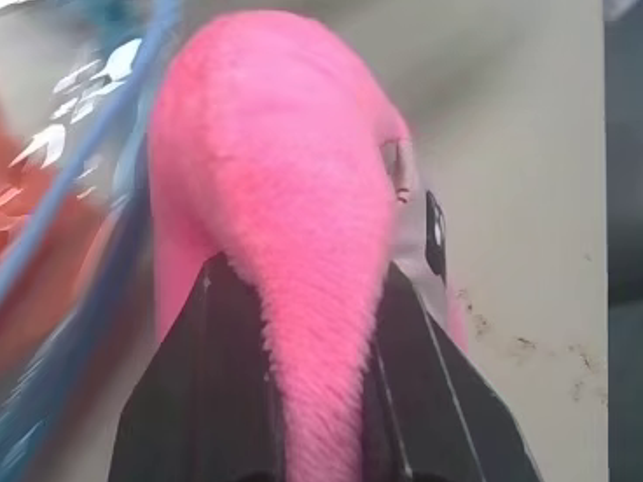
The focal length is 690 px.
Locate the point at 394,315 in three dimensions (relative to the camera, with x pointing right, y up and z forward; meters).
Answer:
(0.007, -0.008, 0.072)

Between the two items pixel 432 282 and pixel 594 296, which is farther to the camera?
pixel 594 296

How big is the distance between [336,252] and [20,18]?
128 millimetres

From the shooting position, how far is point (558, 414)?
0.521 ft

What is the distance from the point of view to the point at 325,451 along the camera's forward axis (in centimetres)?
6.4

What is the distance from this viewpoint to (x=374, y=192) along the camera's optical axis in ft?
0.26

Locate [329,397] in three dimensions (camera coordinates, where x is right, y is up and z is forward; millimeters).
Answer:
(1, -15, 66)

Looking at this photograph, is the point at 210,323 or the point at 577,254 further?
the point at 577,254

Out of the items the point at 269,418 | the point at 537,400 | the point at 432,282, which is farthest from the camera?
the point at 537,400

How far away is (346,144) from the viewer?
0.270 ft

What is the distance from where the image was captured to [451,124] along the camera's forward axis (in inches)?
7.49

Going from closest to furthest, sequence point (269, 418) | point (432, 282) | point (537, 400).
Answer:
point (269, 418), point (432, 282), point (537, 400)

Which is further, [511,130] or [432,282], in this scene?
[511,130]

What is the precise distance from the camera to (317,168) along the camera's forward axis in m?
0.08

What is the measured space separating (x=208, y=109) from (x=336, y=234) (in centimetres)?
2.2

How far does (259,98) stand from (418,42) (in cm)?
13.2

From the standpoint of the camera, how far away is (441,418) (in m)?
0.06

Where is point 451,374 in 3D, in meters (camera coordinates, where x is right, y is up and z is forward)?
(0.012, -0.013, 0.067)

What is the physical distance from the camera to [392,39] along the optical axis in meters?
0.20

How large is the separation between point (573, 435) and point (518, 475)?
0.10m

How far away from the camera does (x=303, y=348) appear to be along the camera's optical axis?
6.7cm

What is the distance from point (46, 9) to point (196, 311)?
0.13m

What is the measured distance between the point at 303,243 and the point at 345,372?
1.4cm
